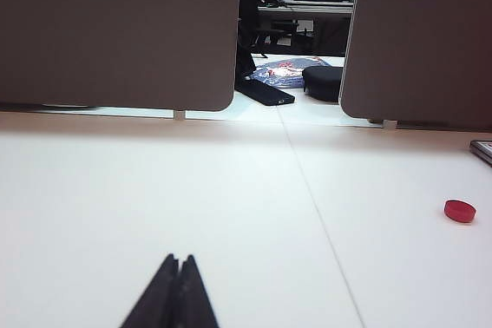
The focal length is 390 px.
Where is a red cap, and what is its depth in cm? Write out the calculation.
Pixel: (459, 212)
Edges: (457, 221), (462, 201)
Apparent size = sqrt((462 - 457)^2 + (221 - 201)^2) = 21 px
Actual size: about 2.6 cm
Distance from the camera = focal length * actual size / apparent size = 390 * 2.6 / 21 = 48.3 cm
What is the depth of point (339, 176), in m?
0.56
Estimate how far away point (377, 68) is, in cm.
69.3
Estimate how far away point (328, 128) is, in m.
0.73
